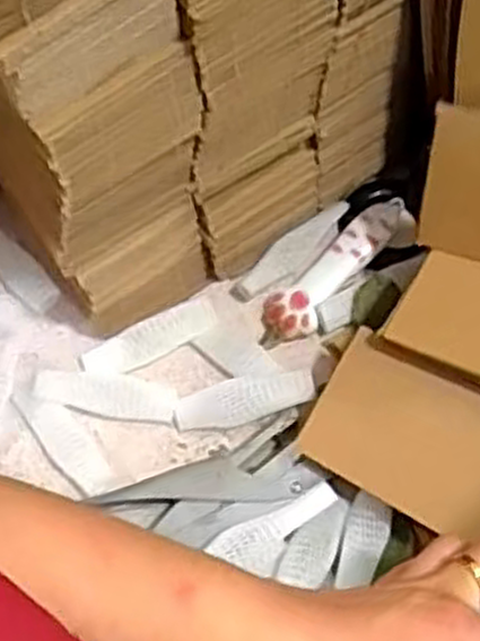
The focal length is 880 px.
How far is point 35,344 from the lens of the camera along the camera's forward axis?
1.881 feet

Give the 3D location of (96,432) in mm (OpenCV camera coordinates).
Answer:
(-88, 70, 550)

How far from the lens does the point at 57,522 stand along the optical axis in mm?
329

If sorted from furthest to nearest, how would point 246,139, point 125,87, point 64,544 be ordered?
point 246,139 > point 125,87 > point 64,544

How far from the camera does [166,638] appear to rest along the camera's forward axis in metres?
0.318

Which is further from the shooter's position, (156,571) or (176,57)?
(176,57)

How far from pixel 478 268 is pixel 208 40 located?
197mm

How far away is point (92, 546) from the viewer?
324 mm

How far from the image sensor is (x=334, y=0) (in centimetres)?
43.4

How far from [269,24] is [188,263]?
0.172m

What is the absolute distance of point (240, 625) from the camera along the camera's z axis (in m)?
0.322

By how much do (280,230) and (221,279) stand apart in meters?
0.051

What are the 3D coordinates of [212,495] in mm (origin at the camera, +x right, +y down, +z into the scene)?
(-15, 100, 502)

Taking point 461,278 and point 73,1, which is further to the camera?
point 461,278

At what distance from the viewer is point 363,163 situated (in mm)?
574

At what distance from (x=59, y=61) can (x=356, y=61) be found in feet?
0.609

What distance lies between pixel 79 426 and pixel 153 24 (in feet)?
0.855

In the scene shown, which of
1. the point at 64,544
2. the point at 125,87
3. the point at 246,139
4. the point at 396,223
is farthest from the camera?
the point at 396,223

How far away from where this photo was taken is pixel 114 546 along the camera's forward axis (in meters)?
0.327

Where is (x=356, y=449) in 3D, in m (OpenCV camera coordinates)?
(0.066, 0.073, 0.490)

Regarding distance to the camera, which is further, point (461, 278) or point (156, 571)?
point (461, 278)

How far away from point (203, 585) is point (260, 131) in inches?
10.07

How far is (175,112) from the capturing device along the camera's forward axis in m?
0.424
